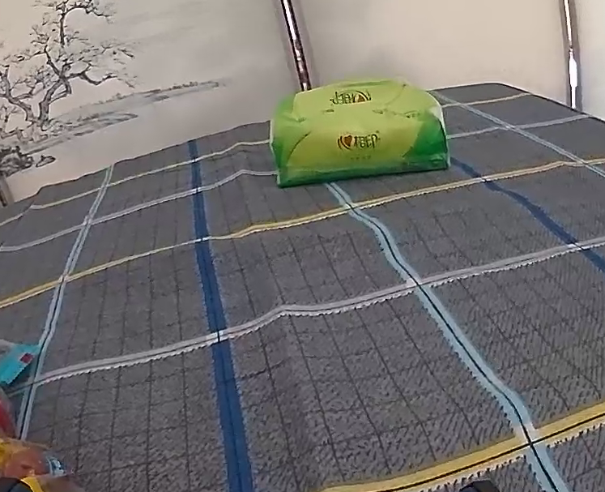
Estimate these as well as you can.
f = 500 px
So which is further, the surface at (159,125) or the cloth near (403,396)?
That's the surface at (159,125).

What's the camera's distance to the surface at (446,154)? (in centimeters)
Its depth is about 37.2 cm.

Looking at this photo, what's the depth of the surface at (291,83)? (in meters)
Maybe 0.706 m.

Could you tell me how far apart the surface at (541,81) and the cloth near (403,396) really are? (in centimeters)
My estimate is 79.1 cm.

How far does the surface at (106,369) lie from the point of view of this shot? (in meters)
The surface at (106,369) sits about 0.228 m away.

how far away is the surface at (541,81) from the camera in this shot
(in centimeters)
The depth is 77.6 cm.

